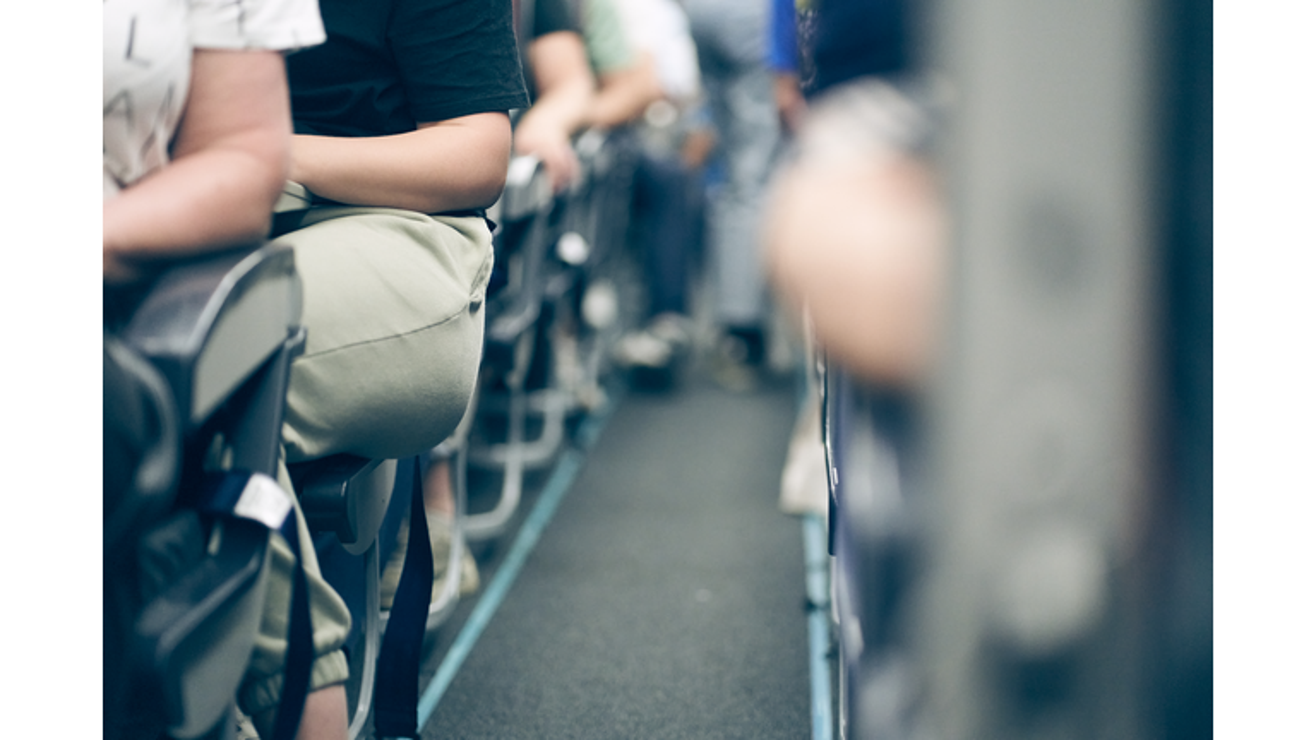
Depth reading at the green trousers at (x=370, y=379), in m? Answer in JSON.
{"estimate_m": 1.77}
